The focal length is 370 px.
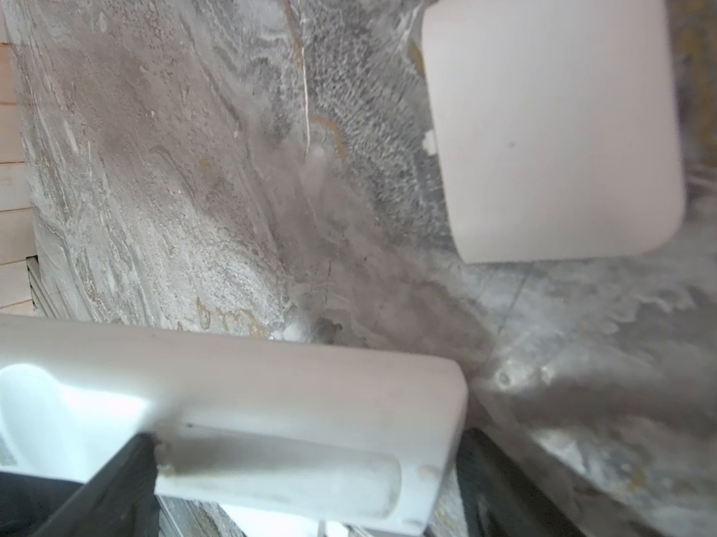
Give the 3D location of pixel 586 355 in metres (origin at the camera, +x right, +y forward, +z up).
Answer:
(0.048, 0.088, -0.017)

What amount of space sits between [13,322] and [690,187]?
149 millimetres

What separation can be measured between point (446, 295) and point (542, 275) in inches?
0.91

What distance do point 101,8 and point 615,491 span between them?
28.5cm

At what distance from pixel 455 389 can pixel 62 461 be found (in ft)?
0.341

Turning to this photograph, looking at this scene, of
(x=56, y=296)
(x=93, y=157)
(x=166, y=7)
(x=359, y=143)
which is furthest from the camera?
(x=56, y=296)

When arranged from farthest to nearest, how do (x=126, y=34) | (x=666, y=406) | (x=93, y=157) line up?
(x=93, y=157), (x=126, y=34), (x=666, y=406)

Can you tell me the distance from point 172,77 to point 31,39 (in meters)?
0.245

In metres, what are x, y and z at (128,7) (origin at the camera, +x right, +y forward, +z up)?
(-0.117, 0.163, 0.125)

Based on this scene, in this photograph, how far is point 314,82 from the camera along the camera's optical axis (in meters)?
0.110

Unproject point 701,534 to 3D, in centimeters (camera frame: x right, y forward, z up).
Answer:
(6.5, 8.5, -4.7)

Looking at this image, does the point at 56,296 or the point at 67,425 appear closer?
the point at 67,425

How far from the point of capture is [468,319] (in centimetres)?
10.1

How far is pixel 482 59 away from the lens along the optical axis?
0.240 ft

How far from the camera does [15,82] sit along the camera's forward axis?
0.325m

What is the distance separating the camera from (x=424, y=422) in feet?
0.286

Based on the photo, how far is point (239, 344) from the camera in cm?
9.0

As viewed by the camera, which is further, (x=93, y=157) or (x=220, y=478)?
(x=93, y=157)

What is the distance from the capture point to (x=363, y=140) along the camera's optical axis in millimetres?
106

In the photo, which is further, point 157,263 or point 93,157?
point 93,157

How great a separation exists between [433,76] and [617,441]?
0.270 feet

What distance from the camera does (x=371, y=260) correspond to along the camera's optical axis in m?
0.115

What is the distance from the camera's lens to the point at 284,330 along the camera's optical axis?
0.485ft
